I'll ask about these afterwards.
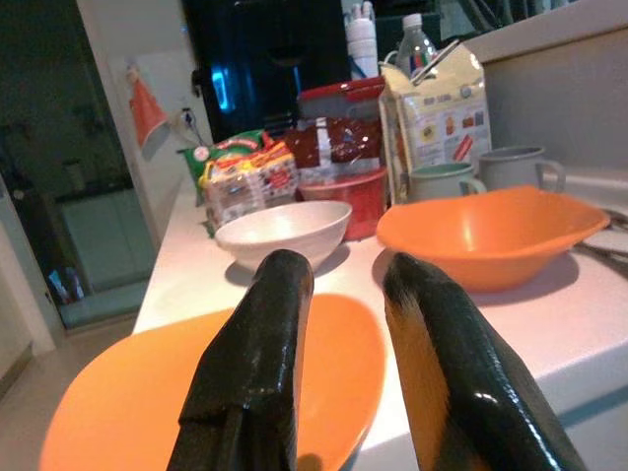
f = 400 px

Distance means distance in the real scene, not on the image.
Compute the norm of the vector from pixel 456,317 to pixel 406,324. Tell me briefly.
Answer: 17 mm or so.
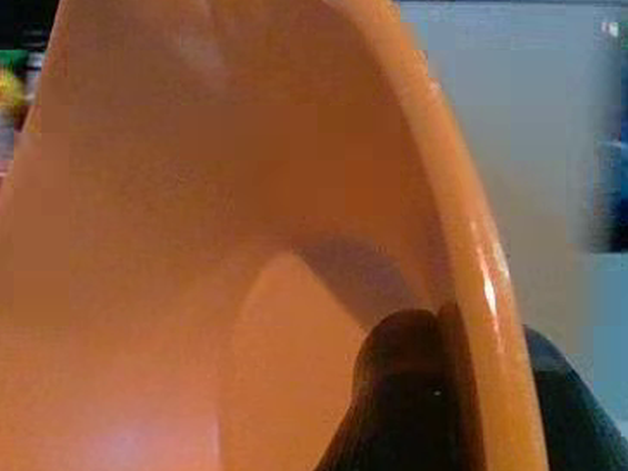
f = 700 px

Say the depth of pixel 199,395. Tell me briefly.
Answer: Estimated at 169 mm.
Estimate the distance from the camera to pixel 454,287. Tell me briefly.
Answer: Looks like 61 mm.
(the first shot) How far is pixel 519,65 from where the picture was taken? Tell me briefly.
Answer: Approximately 534 mm.
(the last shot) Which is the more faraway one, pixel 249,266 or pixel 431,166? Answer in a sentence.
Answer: My answer is pixel 249,266.
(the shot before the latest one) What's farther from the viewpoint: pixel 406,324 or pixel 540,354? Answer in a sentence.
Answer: The more distant is pixel 540,354.
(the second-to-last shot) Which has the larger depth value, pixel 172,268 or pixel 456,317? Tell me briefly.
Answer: Pixel 172,268, by depth.
